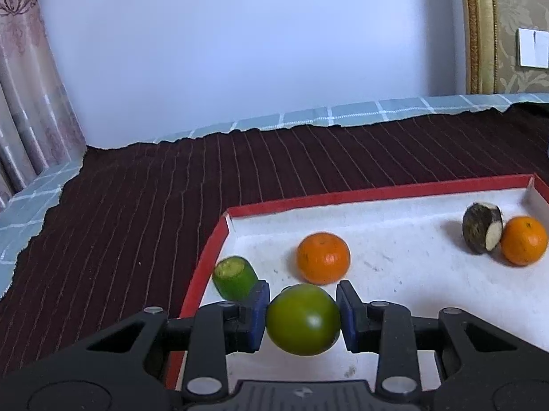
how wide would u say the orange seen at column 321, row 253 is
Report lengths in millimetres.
42 mm
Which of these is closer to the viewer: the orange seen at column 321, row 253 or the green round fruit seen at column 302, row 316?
the green round fruit
